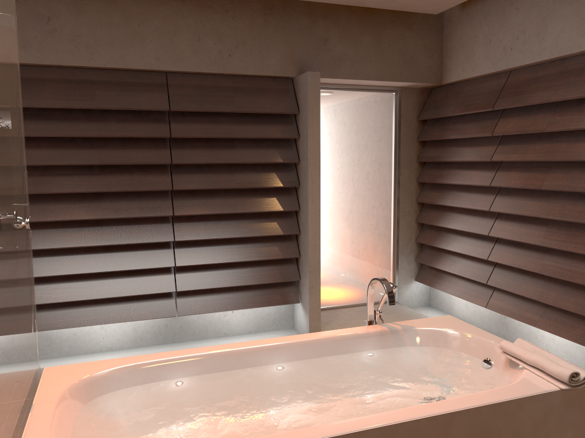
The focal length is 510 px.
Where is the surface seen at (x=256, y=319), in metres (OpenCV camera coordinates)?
(-0.30, 0.83, 4.18)

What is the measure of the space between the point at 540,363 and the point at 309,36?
2.95m

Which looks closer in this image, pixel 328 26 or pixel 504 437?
pixel 504 437

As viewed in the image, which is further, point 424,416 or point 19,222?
point 19,222

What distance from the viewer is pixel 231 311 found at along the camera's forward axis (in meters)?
4.10

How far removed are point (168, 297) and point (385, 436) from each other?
2.52 m

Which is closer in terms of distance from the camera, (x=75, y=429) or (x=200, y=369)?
(x=75, y=429)

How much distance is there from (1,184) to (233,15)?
8.79ft

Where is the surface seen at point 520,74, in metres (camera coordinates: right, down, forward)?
(1.64, -1.04, 3.65)

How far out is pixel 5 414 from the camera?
4.69 feet

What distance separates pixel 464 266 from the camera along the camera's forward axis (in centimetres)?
419

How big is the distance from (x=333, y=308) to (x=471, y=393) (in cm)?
263

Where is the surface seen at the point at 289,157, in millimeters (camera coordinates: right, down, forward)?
(-25, -485, 3962)

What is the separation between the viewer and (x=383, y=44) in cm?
420

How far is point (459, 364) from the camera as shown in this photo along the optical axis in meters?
2.30

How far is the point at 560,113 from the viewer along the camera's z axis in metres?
3.26

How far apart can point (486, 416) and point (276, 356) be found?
0.94m

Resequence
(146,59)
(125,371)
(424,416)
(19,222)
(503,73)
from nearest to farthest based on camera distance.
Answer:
(424,416) < (19,222) < (125,371) < (146,59) < (503,73)

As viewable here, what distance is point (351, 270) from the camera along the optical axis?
4640 mm

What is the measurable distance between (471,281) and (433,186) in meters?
0.94

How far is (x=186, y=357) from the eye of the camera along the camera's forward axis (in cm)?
221

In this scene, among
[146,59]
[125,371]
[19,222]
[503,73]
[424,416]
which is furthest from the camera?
[503,73]

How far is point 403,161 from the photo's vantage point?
4.67m
